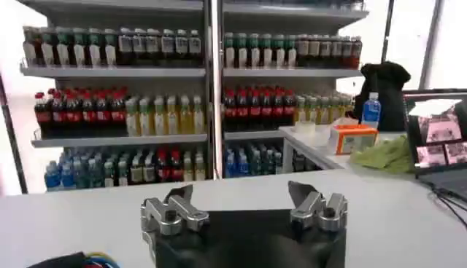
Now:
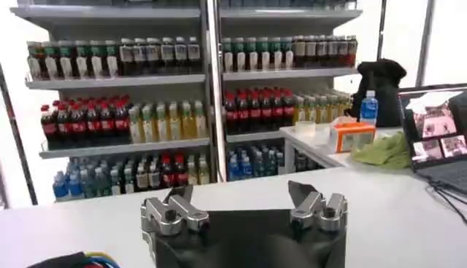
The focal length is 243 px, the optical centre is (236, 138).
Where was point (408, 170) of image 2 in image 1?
[410, 176]
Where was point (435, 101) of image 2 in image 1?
[441, 106]
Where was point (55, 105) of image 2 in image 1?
[50, 94]
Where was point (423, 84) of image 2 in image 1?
[428, 88]
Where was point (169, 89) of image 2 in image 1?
[168, 83]
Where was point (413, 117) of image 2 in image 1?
[417, 121]
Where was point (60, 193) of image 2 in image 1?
[51, 183]
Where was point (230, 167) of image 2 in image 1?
[226, 164]
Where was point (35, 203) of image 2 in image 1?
[25, 192]
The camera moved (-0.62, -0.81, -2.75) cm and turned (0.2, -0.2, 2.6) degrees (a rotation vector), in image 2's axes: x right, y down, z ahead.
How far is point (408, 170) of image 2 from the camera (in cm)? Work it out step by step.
Match in image 1: (410, 176)
Lens distortion: small
With the camera's turn undone = (410, 176) rotated by (-0.2, 0.2, -2.6) degrees = (413, 169)
Parallax in x = 413 - 408 = 5 px, too small to triangulate
Depth ~ 69.3 cm
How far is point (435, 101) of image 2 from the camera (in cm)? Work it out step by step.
Match in image 1: (441, 106)
Lens distortion: small
With the camera's turn undone = (441, 106) rotated by (-0.2, 0.2, -2.6) degrees = (441, 97)
Parallax in x = 441 - 435 = 6 px, too small to triangulate
Depth ~ 72.5 cm
